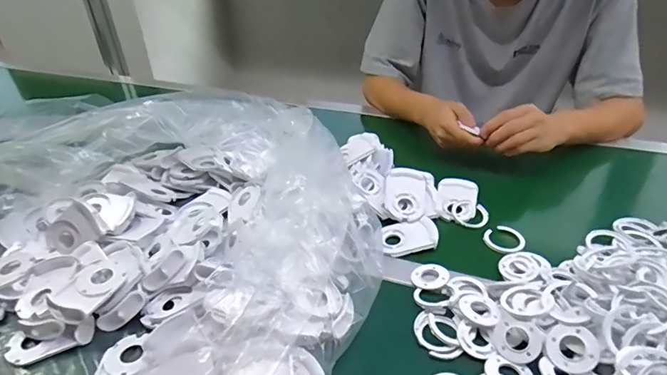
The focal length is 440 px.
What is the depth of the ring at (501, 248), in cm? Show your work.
Opposite edges: (483, 235), (525, 245)
Real size ≈ 5.9 cm
Size in pixels = √((525 - 483)² + (245 - 235)²) = 43 px
Distance = focal length · real size / size in pixels = 440 · 5.9 / 43 = 60.4 cm
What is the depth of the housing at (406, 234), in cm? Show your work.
Opposite edges: (382, 244), (438, 230)
Real size ≈ 7.7 cm
Size in pixels = √((438 - 382)² + (244 - 230)²) = 58 px
Distance = focal length · real size / size in pixels = 440 · 7.7 / 58 = 58.4 cm
